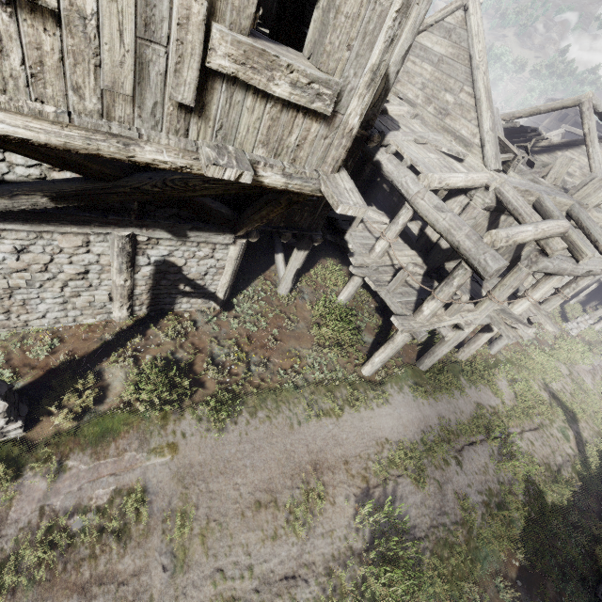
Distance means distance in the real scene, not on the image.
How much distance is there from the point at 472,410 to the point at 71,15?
39.7 ft

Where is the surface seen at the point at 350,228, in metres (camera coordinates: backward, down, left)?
(-9.93, -2.40, -1.63)

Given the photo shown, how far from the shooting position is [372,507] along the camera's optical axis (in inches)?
260

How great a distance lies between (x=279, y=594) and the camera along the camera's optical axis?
17.5 feet

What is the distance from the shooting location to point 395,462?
7738mm

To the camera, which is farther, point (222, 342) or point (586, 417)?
point (586, 417)

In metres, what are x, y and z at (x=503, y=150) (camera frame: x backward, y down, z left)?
(-10.09, -5.03, -6.80)

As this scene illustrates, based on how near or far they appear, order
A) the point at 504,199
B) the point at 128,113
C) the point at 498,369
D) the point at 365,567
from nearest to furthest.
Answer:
the point at 128,113 → the point at 365,567 → the point at 504,199 → the point at 498,369

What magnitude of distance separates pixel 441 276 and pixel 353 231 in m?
3.29

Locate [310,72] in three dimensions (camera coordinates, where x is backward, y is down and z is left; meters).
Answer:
(-2.95, -2.23, -0.10)

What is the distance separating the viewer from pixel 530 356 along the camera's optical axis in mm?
14008

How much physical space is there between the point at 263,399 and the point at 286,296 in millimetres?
3654

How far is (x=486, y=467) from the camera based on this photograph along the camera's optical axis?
878 centimetres

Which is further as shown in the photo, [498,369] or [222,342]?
[498,369]

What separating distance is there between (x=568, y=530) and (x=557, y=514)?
0.58 m

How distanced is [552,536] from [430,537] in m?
4.48

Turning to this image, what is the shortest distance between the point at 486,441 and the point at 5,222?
12.9 meters

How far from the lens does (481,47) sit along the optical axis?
28.5 feet

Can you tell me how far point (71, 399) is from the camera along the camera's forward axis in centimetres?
611

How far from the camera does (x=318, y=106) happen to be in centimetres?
321

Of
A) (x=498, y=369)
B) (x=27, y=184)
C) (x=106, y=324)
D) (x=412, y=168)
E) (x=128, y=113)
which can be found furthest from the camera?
(x=498, y=369)

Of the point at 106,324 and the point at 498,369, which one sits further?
the point at 498,369

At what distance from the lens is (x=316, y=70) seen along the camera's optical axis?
3004mm
